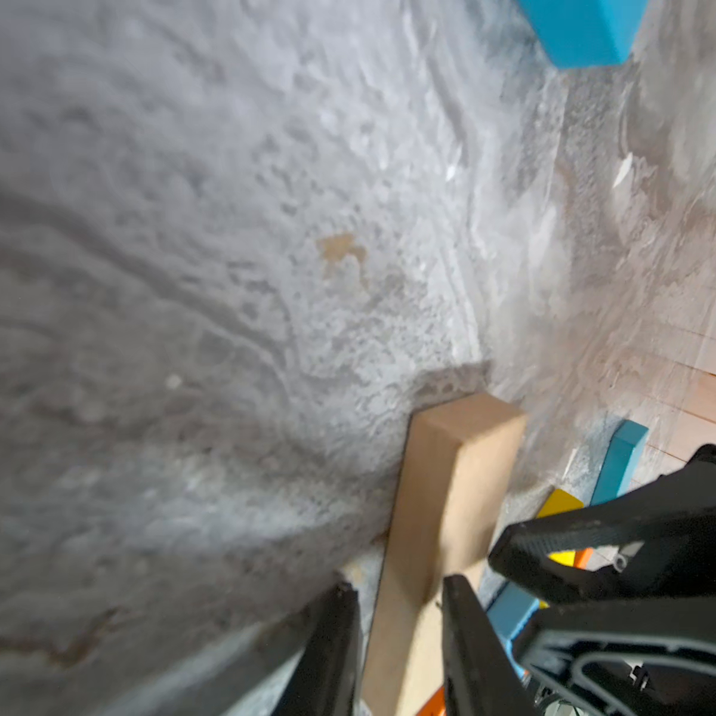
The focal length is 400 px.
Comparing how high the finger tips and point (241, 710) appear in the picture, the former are higher.
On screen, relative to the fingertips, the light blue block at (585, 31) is higher.
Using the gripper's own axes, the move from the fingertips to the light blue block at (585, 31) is 1.3 inches to the right, 4.1 inches up and 1.0 inches forward.
